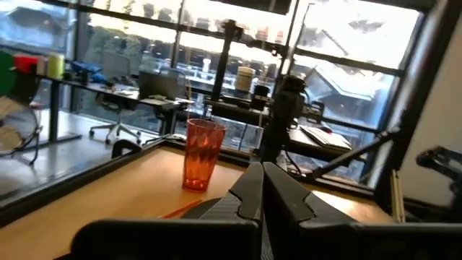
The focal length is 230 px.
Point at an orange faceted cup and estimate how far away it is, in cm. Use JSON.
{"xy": [201, 154], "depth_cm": 51.8}
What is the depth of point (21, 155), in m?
2.249
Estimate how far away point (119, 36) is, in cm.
343.4
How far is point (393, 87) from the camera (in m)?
2.913
